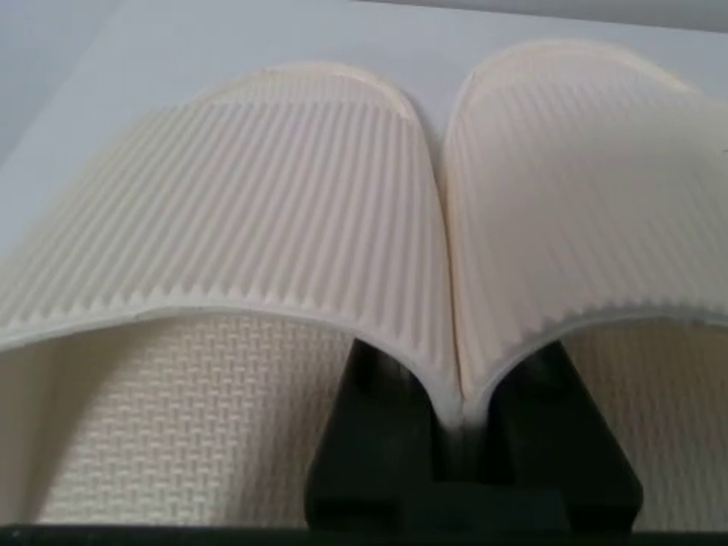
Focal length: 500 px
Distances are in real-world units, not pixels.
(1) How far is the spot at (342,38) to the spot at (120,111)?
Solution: about 0.086m
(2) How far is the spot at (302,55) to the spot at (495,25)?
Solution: about 0.078m
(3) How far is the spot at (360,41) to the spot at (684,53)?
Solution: about 0.131m
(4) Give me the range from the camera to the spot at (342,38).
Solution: about 0.195m
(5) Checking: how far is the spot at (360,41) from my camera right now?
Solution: about 0.193m
